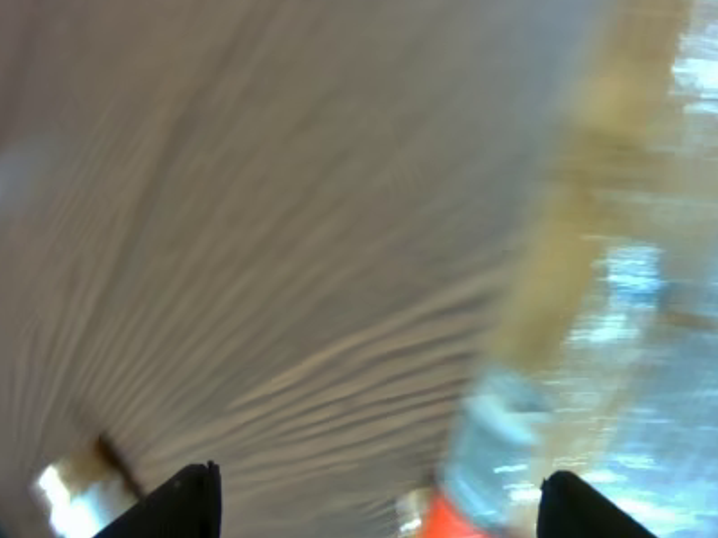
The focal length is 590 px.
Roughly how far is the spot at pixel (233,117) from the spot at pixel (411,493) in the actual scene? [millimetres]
Just about 176 mm.
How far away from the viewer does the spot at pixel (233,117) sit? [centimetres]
23.7 cm or so.
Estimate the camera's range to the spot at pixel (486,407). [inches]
Estimated at 8.3 in.
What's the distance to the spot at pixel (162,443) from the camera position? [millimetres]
Around 375 mm.
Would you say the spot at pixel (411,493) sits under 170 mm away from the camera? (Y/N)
N.
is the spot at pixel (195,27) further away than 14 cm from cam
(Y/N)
Y.
